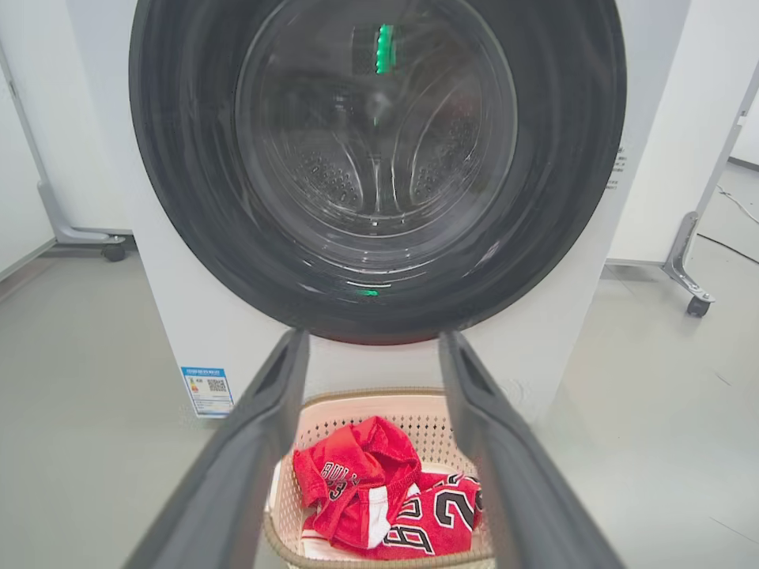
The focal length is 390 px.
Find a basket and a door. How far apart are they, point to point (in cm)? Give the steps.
Basket: pixel (349, 399), depth ≈ 50.1 cm
Door: pixel (377, 159), depth ≈ 43.7 cm
Difference in the image plane ≈ 29.2 cm
Depth difference = 50.1 - 43.7 = 6.4 cm
Total distance = √(difference in the image plane² + depth difference²) = √(29.2² + 6.4²) = 29.9 cm
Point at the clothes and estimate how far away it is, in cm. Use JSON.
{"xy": [382, 497], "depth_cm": 43.3}
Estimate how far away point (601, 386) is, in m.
0.71
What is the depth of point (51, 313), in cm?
83.0
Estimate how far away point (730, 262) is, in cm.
117.1
